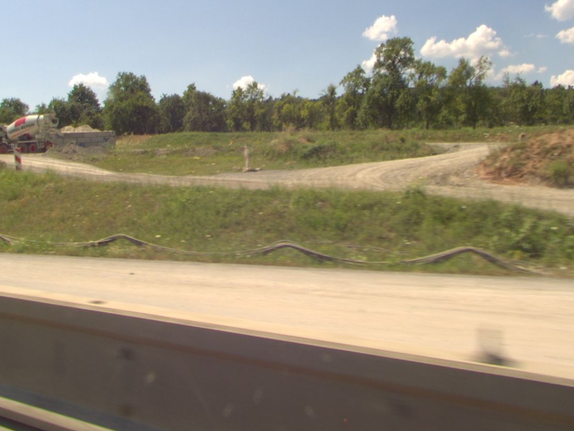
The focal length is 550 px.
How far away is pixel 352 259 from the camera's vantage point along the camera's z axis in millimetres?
12527

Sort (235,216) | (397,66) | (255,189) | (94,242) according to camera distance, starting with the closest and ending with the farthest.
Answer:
(94,242)
(235,216)
(255,189)
(397,66)

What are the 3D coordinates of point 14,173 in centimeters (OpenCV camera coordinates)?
(-1217, -179, 2342)

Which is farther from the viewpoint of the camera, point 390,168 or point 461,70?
point 461,70

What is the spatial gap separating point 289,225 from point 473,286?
7.13m

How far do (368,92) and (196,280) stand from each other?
72.4m

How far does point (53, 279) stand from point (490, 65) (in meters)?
70.9

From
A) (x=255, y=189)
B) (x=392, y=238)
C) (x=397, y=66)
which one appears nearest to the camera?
(x=392, y=238)

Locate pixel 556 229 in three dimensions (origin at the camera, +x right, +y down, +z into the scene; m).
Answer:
(6.03, 0.27, 13.08)

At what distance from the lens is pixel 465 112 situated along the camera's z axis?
70.2 metres

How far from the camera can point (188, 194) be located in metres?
17.7

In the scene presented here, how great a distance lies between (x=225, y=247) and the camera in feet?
47.8

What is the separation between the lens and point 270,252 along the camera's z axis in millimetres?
11898

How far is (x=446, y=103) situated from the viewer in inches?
2976

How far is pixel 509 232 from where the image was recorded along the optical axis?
12.8 m

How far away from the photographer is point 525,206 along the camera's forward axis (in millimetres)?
14228

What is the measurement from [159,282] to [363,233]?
7132 millimetres

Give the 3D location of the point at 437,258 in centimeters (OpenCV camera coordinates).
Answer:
(288, 79, 1106)

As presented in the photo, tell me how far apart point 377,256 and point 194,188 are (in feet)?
24.3

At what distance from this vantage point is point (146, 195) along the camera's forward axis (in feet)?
60.7

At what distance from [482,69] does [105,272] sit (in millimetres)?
70008

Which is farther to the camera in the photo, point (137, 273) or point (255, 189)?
point (255, 189)

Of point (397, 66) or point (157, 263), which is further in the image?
point (397, 66)
